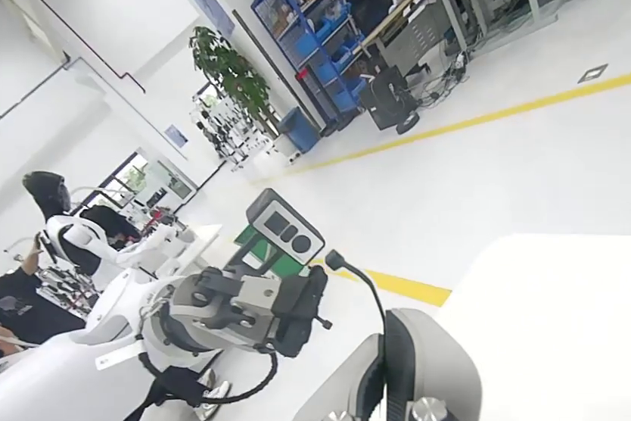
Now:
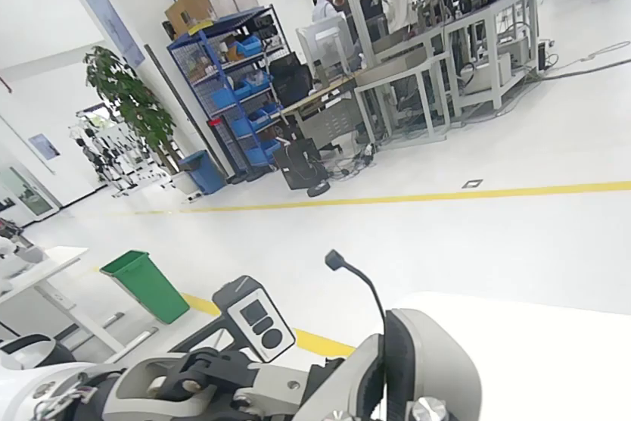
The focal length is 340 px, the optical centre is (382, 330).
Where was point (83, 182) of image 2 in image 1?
[208, 162]
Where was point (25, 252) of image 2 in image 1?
[182, 234]
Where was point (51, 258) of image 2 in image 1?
[199, 237]
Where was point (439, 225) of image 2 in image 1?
[546, 139]
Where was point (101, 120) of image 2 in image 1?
[211, 98]
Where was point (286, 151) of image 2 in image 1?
[371, 87]
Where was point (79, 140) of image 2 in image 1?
[199, 123]
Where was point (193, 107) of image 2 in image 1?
[281, 63]
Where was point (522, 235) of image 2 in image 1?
out of view
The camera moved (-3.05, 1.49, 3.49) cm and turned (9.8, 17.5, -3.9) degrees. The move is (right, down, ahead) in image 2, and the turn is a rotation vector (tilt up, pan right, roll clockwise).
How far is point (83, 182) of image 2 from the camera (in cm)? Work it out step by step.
Same point in image 1: (208, 162)
Lens distortion: small
Corrected for the turn = (208, 162) rotated by (-9.8, -17.5, 3.9) degrees = (83, 184)
Shift in y = 184 - 182 = 2 px, too small to triangulate
Depth by eye ≈ 539.8 cm
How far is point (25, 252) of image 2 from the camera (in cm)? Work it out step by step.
Same point in image 1: (182, 234)
Lens distortion: small
Corrected for the turn = (182, 234) rotated by (-9.8, -17.5, 3.9) degrees = (27, 257)
Shift in y = 257 - 252 = 5 px, too small to triangulate
Depth by eye ≈ 210.3 cm
